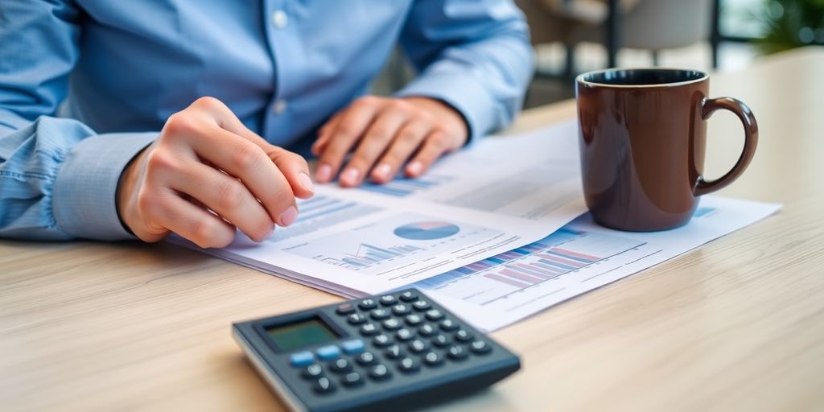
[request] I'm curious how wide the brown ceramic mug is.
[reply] Looks like 0.099 m.
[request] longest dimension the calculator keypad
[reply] I'd say 0.089 m.
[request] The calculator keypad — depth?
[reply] Looks like 0.573 m.
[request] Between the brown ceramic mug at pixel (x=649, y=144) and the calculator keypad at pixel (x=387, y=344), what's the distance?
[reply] The distance is about 0.226 m.
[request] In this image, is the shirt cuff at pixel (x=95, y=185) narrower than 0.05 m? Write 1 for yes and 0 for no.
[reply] 0
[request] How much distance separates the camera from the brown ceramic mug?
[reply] Depth: 0.708 m.
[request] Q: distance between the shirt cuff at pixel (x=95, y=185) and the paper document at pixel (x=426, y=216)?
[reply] That's roughly 0.210 m.
